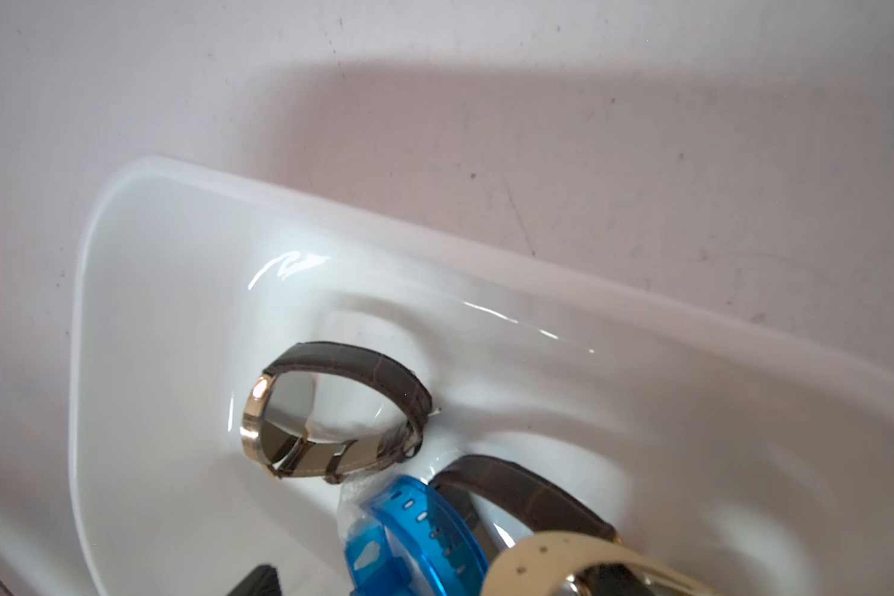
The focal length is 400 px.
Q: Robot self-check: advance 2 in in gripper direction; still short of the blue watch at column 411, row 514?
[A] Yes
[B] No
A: [B] No
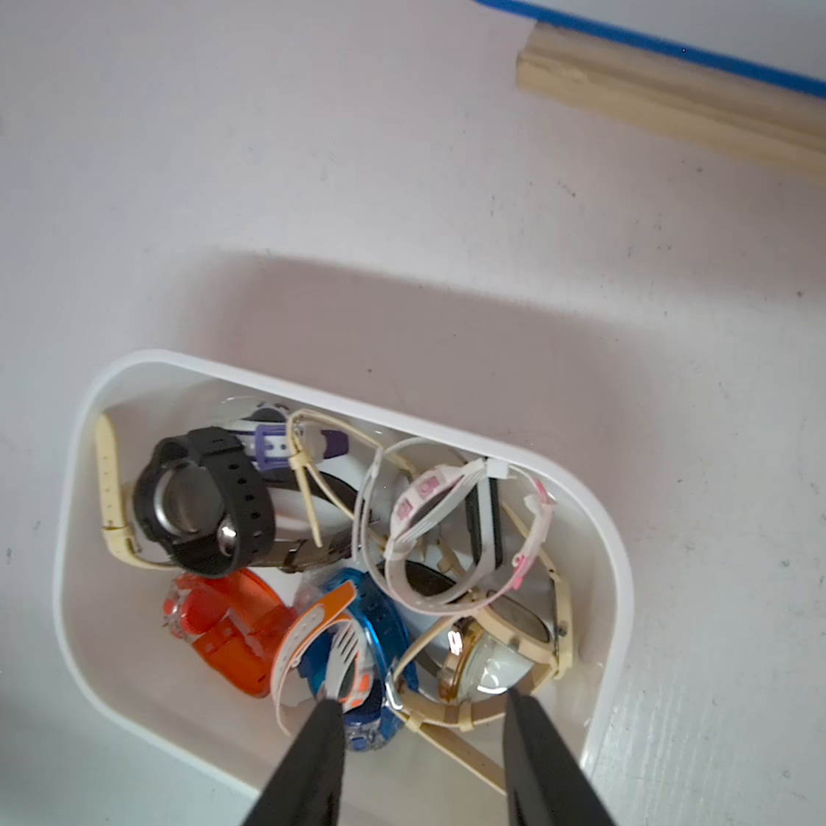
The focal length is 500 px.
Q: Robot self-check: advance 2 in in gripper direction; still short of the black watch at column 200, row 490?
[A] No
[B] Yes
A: [B] Yes
